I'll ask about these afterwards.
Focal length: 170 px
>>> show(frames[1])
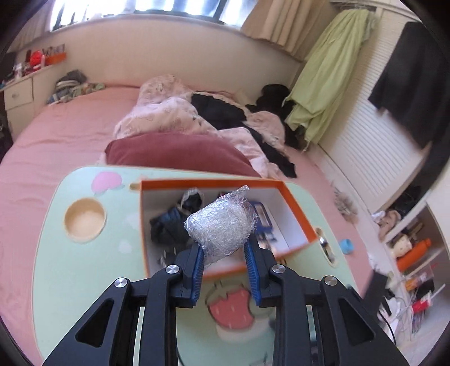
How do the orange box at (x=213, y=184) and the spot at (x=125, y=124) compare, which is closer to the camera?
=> the orange box at (x=213, y=184)
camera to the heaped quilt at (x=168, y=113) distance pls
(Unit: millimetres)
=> 464 millimeters
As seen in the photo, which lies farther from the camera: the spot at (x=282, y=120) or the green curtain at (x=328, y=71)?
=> the spot at (x=282, y=120)
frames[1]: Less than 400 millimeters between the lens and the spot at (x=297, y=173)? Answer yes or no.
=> no
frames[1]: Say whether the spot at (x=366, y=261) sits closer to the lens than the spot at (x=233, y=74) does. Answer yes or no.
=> yes
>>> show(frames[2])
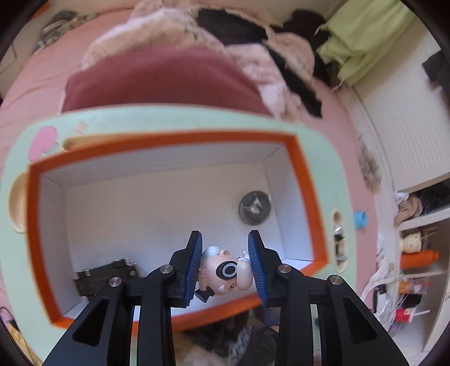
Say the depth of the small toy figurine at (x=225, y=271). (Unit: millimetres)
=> 101 millimeters
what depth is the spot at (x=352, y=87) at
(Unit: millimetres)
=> 603 millimeters
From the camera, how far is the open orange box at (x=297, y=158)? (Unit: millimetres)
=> 148 millimeters
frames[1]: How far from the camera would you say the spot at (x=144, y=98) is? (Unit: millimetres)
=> 701 millimeters
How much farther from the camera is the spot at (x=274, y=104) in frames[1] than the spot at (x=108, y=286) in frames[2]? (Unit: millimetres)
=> 1008 millimeters
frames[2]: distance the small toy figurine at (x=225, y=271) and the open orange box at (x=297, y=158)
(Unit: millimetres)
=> 115 millimeters
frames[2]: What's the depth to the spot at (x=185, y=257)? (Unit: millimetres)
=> 97 millimeters
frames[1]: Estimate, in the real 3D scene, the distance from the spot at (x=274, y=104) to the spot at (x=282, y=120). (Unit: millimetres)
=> 172 millimeters
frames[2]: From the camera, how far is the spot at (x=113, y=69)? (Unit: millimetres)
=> 169 millimeters
